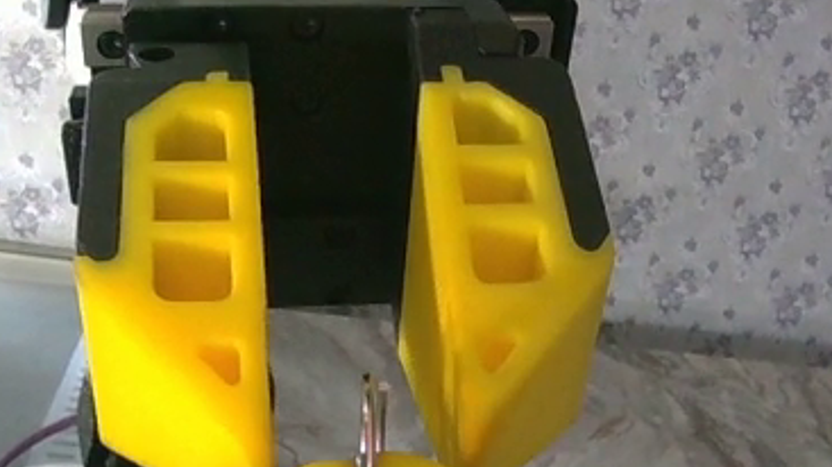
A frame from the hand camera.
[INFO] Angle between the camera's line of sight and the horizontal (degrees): 26°
